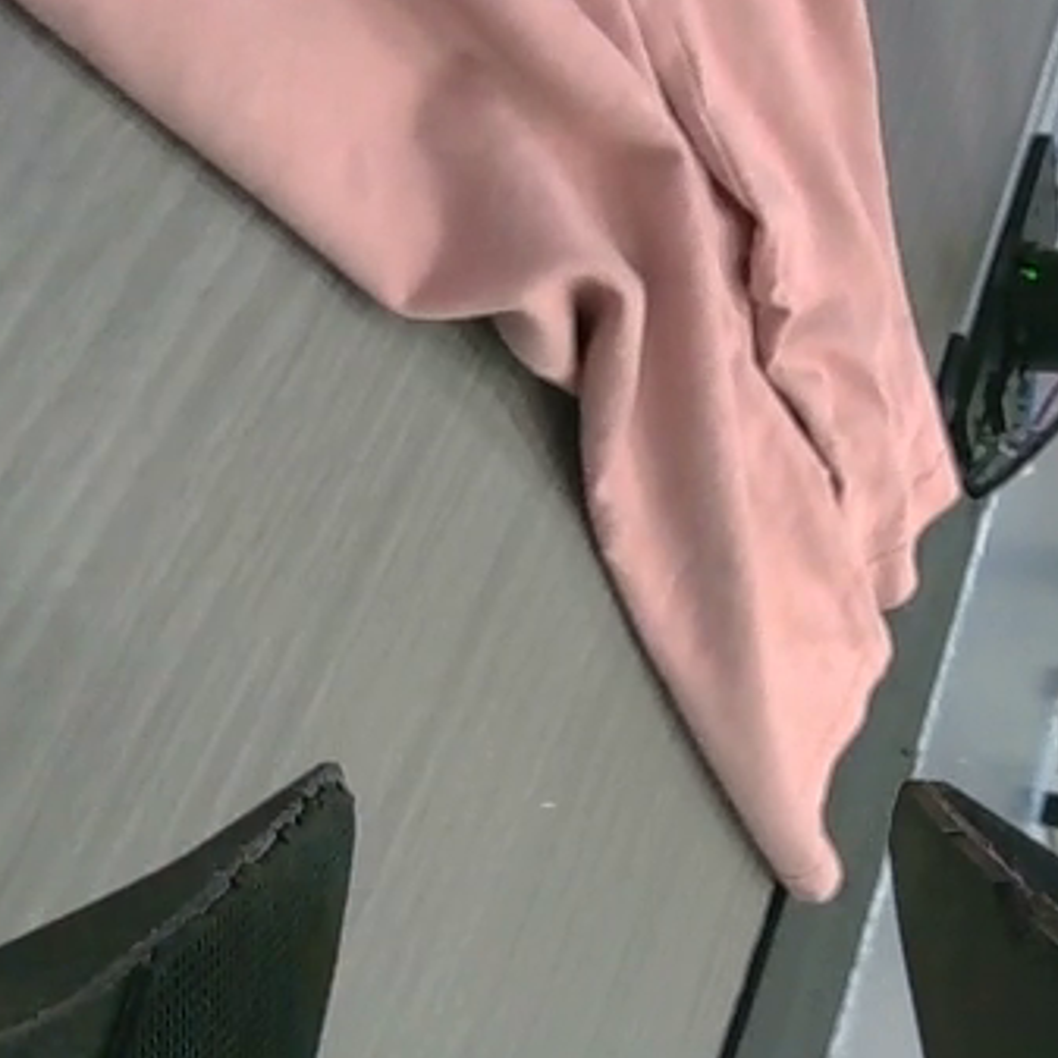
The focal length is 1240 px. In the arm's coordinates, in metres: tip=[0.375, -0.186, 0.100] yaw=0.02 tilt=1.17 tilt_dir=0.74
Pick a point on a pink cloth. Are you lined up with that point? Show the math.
Pink cloth: pixel (560, 111)
Going straight down, the gripper lands at: (135, 700)
Offset right in the image: about 0.089 m
Offset up in the image: about 0.098 m
Image right, in the arm's axes = (cos(yaw), sin(yaw)) = (cos(0.02), sin(0.02)) = (1.000, 0.020)
Image up, in the arm's axes = (-sin(yaw), cos(yaw)) = (-0.020, 1.000)
Move = offset right * image right + offset up * image up = 0.089 * (1.000, 0.020) + 0.098 * (-0.020, 1.000) = (0.087, 0.100) m
Goal = tip + move = (0.375, -0.186) + (0.087, 0.100) = (0.462, -0.086) m
Length of the move = sqrt(0.087^2 + 0.100^2) = 0.133 m
Lined up (within 0.02 m)? 0.133 >= 0.02, so no
